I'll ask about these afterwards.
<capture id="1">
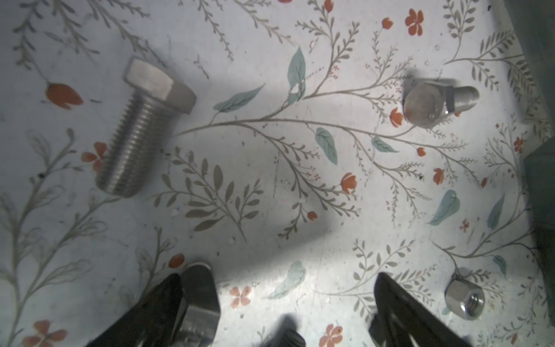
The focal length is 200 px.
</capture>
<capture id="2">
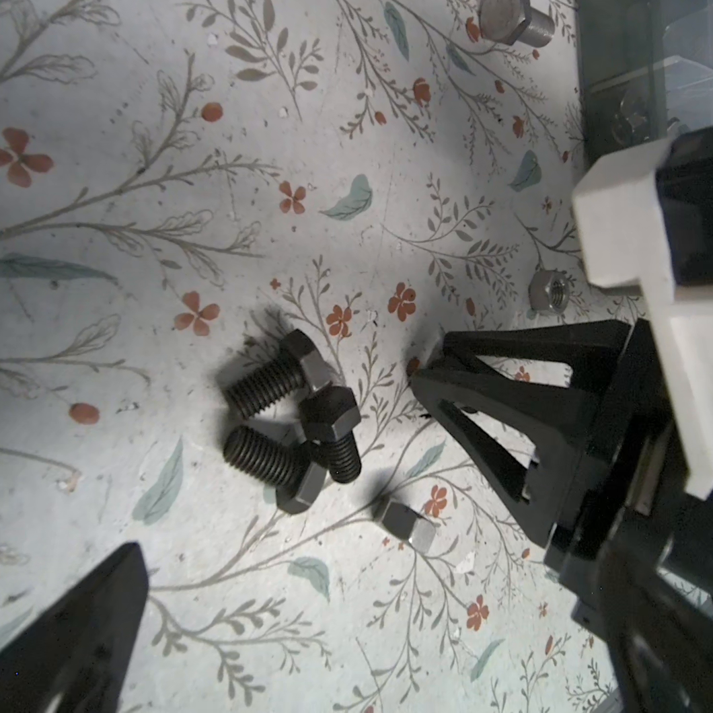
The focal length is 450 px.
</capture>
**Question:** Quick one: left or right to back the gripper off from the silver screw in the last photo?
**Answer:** left

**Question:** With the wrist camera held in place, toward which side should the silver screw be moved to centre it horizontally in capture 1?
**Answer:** left

